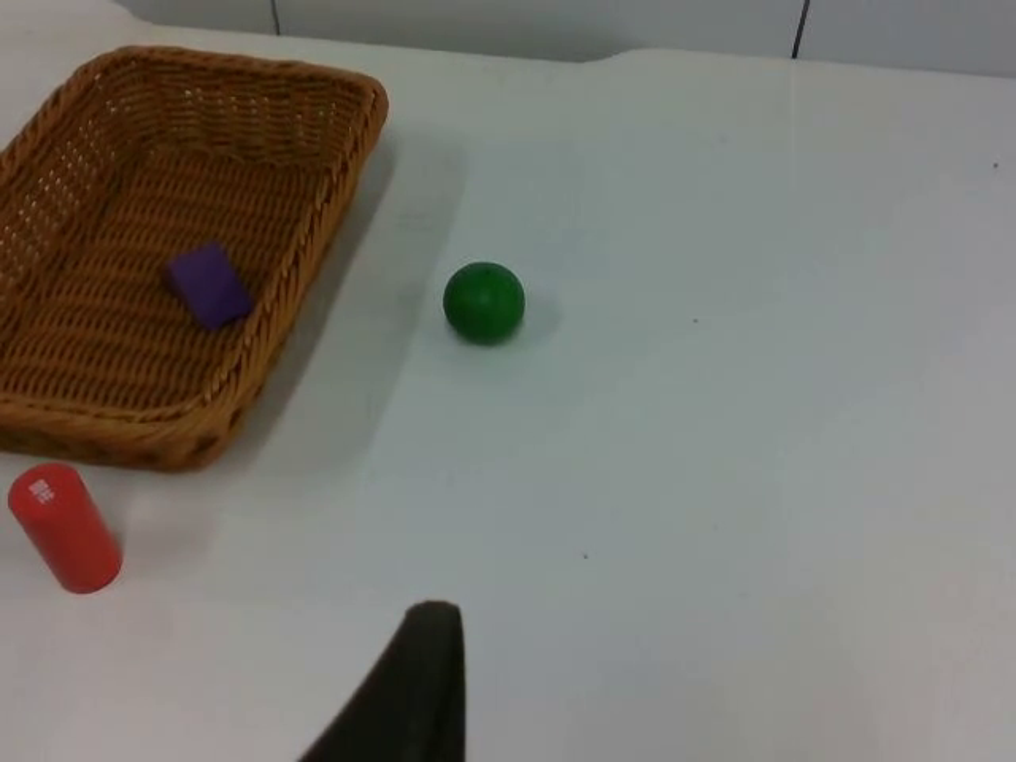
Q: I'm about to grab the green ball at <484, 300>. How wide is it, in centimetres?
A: 4.4 centimetres
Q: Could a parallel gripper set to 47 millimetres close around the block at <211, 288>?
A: Yes
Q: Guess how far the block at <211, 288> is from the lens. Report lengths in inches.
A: 20.4 inches
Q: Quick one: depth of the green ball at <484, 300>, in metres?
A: 0.511 metres
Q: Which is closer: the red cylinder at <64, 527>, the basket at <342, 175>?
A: The red cylinder
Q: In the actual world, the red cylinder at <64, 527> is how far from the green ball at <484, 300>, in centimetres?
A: 22.9 centimetres
